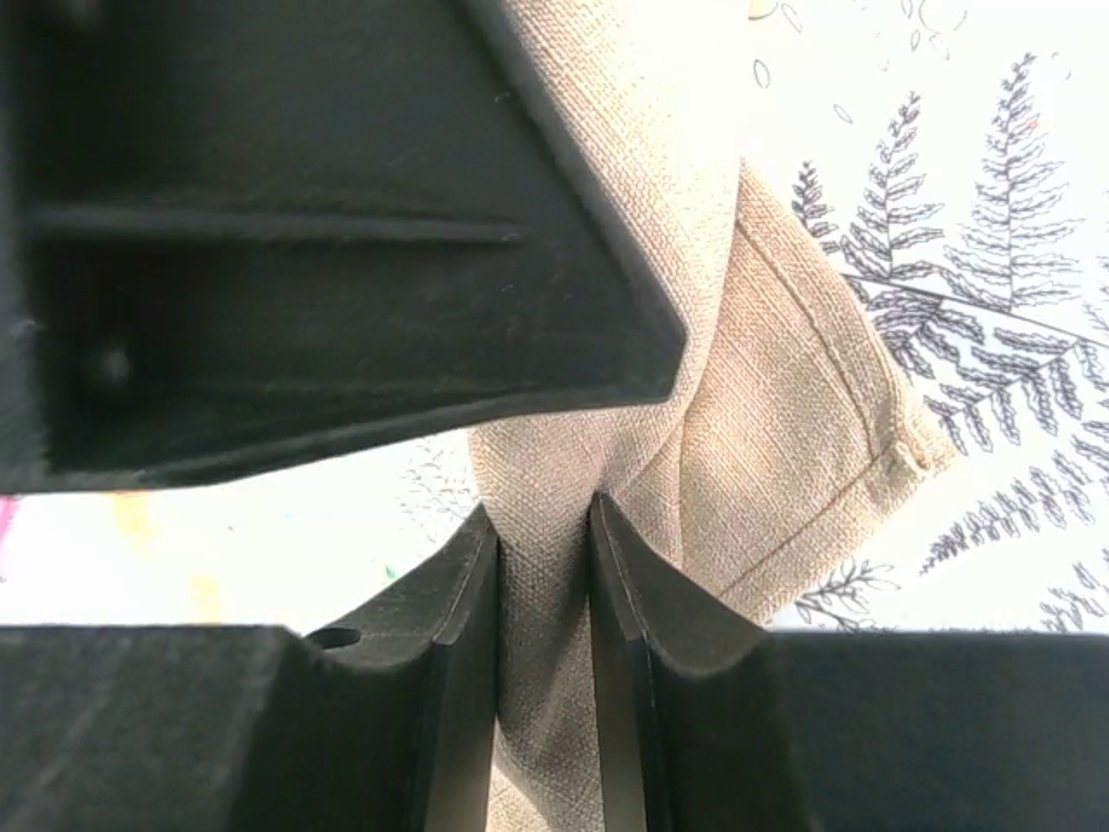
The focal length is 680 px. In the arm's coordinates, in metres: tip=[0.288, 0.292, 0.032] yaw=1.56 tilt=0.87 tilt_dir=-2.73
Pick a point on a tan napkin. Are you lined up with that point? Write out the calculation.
Tan napkin: at (791, 441)
Spot straight below the gripper: (582, 496)
Error right in the picture ≈ 0.049 m
Error up in the picture ≈ 0.018 m
Picture right, in the arm's axes = (cos(yaw), sin(yaw)) = (cos(1.56), sin(1.56)) = (0.011, 1.000)
Picture up, in the arm's axes = (-sin(yaw), cos(yaw)) = (-1.000, 0.011)
Move = error right · picture right + error up · picture up = 0.049 · (0.011, 1.000) + 0.018 · (-1.000, 0.011) = (-0.017, 0.049) m
Goal = tip + move = (0.288, 0.292) + (-0.017, 0.049) = (0.271, 0.341) m
Length of the move = √((-0.017)² + 0.049²) = 0.052 m
Lined up (within 0.02 m)? 0.052 ≥ 0.02, so no
